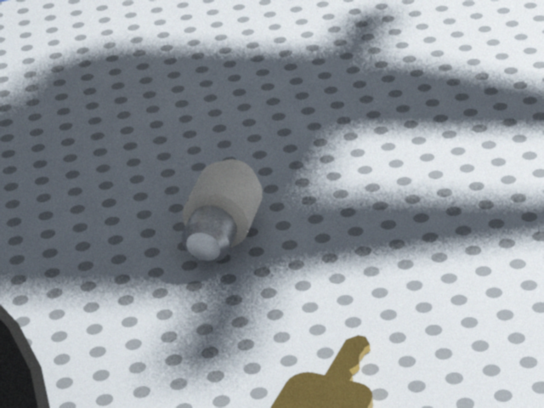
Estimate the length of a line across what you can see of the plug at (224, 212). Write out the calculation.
Physical span ≈ 2.2 cm
Opposite edges: (189, 195), (250, 225)
Span in pixels = √((250 − 189)² + (225 − 195)²) = 68 px
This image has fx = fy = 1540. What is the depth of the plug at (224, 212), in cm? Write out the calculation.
Distance = focal length × physical span / span in pixels = 1540 × 2.2 / 68 = 49.8 cm
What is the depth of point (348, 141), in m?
0.56
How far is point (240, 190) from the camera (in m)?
0.51
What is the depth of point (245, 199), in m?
0.51
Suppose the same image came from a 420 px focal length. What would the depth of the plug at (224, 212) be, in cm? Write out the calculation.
Distance = focal length × physical span / span in pixels = 420 × 2.2 / 68 = 13.6 cm
